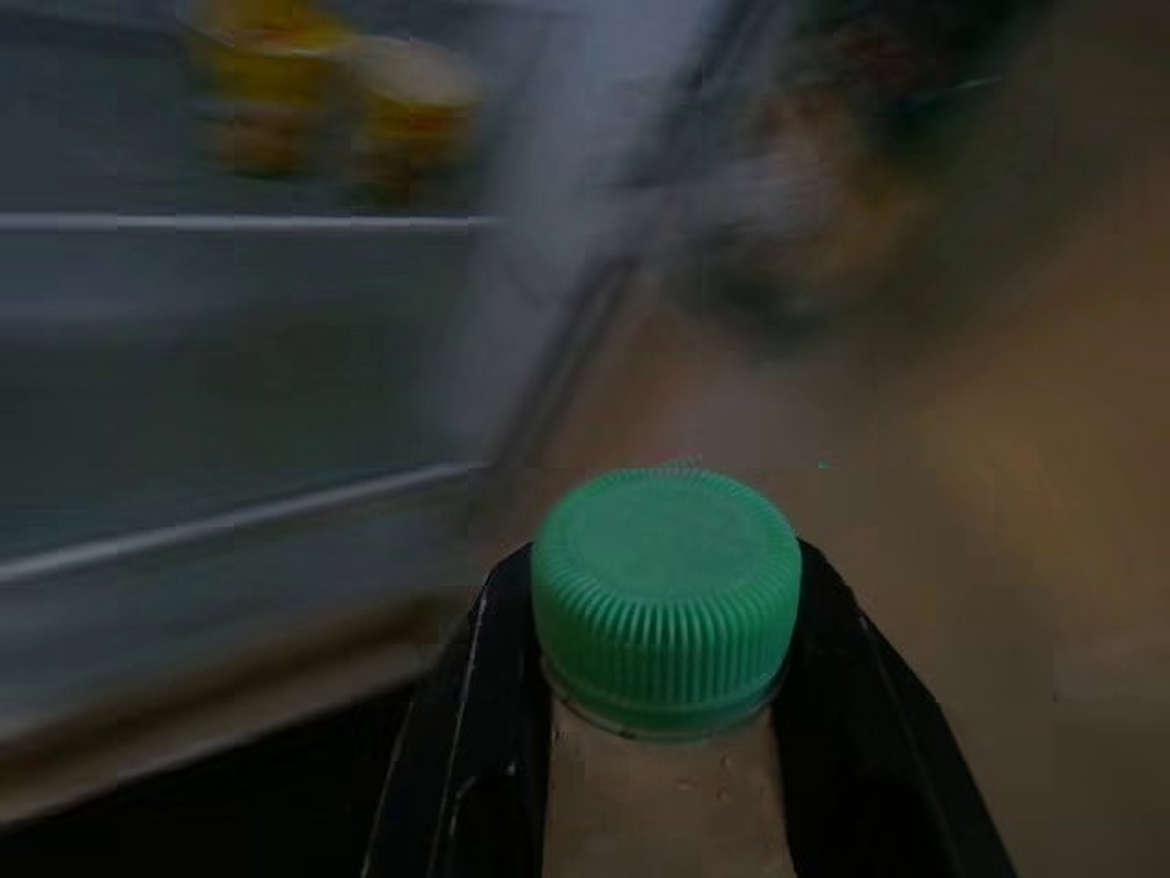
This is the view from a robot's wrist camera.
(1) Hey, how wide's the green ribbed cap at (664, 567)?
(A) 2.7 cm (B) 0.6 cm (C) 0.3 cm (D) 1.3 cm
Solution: (A) 2.7 cm
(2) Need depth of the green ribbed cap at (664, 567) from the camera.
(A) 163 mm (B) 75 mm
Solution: (B) 75 mm
